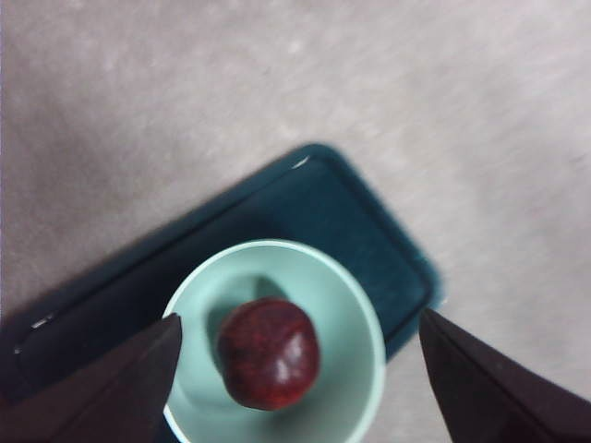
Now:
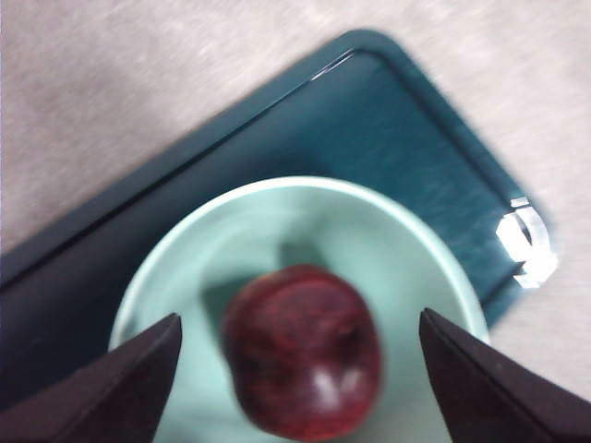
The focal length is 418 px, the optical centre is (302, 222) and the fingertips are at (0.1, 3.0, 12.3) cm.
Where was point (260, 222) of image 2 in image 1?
[244, 269]
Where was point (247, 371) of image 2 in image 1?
[234, 359]
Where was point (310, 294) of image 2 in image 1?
[276, 311]
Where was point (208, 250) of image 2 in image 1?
[210, 287]
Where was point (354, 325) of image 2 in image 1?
[302, 331]
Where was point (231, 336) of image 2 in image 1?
[225, 338]
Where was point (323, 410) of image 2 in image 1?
[281, 380]
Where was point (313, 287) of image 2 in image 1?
[278, 307]
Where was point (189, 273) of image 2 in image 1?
[197, 301]
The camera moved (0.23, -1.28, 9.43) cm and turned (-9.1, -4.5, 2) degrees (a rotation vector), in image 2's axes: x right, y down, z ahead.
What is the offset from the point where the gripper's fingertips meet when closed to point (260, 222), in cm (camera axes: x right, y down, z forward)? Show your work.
Match in image 1: (244, 269)
Lens distortion: small
Without the rotation = (244, 269) rotated by (9.1, 4.5, -2) degrees = (278, 204)
Parallax in x = 278 - 260 = 18 px
Pixels from centre = 278 - 302 = -24 px
Depth = (focal length * move right - pixels from centre * move ahead) / parallax = (418 * 0.23 - (-24) * 9.43) / 18 = (96.14 - (-226.32)) / 18 = 322.46 / 18 = 17.9 cm
Right of the camera = (x - centre x) * depth / focal length = (260 - 302) * 17.9 / 418 = -1.8 cm
Down from the camera = (y - centre y) * depth / focal length = (222 - 222) * 17.9 / 418 = 0.0 cm
Offset = (right, down, depth) - fingertips = (-1.8, 0.0, 17.9) - (0.1, 3.0, 12.3) = (-1.9, -3.0, 5.6) cm
Is that point where the fingertips would close? no
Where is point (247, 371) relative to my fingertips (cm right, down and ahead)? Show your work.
Match in image 1: (234, 359)
Lens distortion: small
Without the rotation = (234, 359) rotated by (9.1, 4.5, -2) degrees = (273, 289)
Parallax in y = 289 - 371 = -82 px
Pixels from centre = 289 - 222 = 67 px
Depth = (focal length * move down - pixels from centre * move ahead) / parallax = (418 * (-1.28) - 67 * 9.43) / (-82) = (-535.04 - 631.81) / (-82) = -1166.85 / (-82) = 14.2 cm
Right of the camera = (x - centre x) * depth / focal length = (247 - 302) * 14.2 / 418 = -1.9 cm
Down from the camera = (y - centre y) * depth / focal length = (371 - 222) * 14.2 / 418 = 5.1 cm
Offset = (right, down, depth) - fingertips = (-1.9, 5.1, 14.2) - (0.1, 3.0, 12.3) = (-2.0, 2.1, 1.9) cm
Is that point where the fingertips would close? no
